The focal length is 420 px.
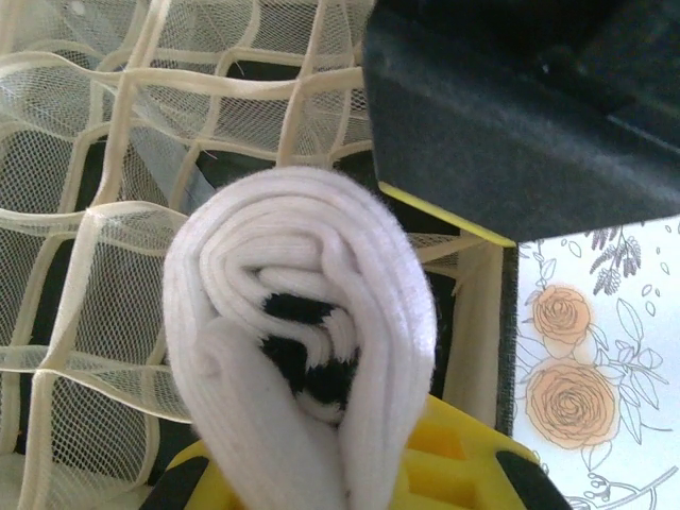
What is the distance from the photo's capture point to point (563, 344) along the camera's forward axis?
7.71 inches

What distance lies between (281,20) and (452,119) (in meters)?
0.217

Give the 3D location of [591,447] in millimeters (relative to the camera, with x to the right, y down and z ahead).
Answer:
(111, 86, 183)

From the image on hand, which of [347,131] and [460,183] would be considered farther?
[347,131]

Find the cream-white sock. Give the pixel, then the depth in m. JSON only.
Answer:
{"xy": [307, 320], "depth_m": 0.065}

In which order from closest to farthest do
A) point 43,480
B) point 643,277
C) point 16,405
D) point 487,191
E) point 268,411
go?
point 268,411 → point 487,191 → point 43,480 → point 643,277 → point 16,405

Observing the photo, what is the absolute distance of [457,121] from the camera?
6.5 centimetres

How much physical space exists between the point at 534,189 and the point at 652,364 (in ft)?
0.551

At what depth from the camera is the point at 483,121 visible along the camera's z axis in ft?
0.208

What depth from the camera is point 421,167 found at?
0.080m

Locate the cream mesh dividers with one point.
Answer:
(106, 213)

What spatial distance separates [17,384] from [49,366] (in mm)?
113

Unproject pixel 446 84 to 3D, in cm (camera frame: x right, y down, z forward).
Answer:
(1.5, -2.5, 6.1)

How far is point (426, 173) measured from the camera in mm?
82

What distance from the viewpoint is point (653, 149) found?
0.062m

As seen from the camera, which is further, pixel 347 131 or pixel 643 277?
pixel 347 131

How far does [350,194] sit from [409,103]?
0.71 inches

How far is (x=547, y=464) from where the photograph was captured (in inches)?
7.26

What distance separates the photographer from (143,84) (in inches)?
7.14
